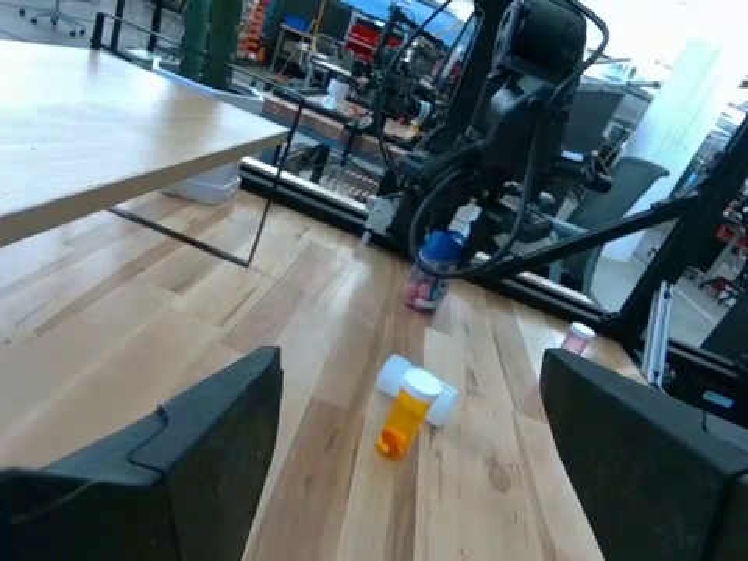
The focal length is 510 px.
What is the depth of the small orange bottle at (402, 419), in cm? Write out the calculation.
Physical size ≈ 6.6 cm
Endpoints: (383, 454), (429, 372)
Apparent size = sqrt((429 - 383)^2 + (454 - 372)^2) = 94 px
Distance from the camera = focal length * physical size / apparent size = 510 * 6.6 / 94 = 35.8 cm
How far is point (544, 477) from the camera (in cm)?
39.6
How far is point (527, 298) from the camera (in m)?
0.752
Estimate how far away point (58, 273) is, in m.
0.391
